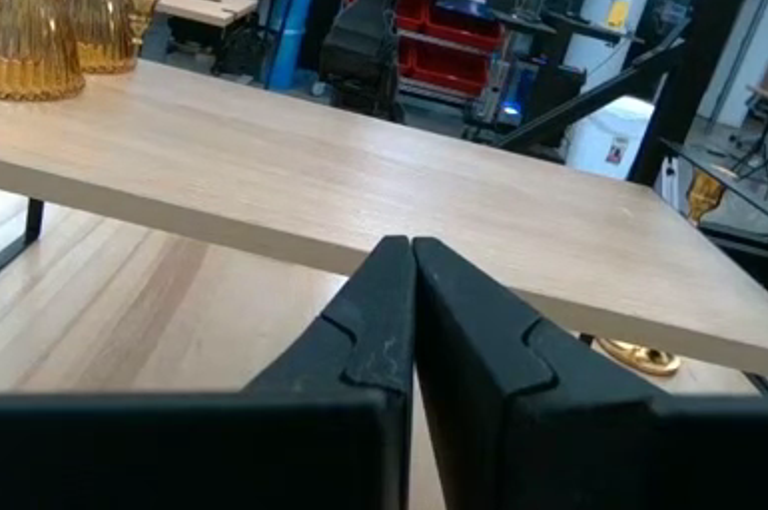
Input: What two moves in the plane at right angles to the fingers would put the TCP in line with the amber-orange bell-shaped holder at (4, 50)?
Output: Left by 6.5 inches / up by 0.1 inches
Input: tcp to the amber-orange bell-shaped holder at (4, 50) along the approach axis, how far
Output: 7.4 inches
